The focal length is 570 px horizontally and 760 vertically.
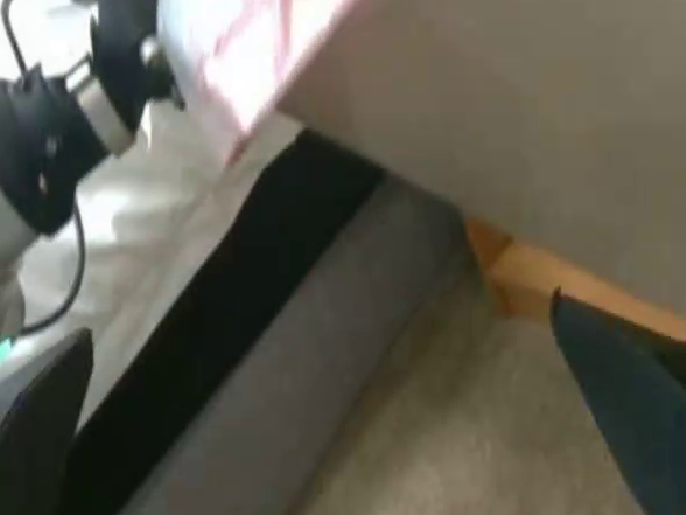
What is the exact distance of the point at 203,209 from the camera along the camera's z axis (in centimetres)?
55.8

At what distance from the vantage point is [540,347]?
70.6cm

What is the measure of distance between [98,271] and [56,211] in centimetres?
26.0

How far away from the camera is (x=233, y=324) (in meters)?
0.612

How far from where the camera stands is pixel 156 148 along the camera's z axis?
51.1 cm

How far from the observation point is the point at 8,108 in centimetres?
24.1

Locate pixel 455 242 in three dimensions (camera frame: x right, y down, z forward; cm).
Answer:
(15.2, -1.5, 80.7)

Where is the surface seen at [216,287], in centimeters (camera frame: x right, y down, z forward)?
(-13.5, 2.5, 58.9)

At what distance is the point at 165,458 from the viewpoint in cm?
59.3

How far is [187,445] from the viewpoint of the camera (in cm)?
60.1

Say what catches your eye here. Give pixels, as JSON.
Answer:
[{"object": "trash can", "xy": [652, 61]}]

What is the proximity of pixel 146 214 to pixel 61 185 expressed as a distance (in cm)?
26.9

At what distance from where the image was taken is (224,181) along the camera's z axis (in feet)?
1.860
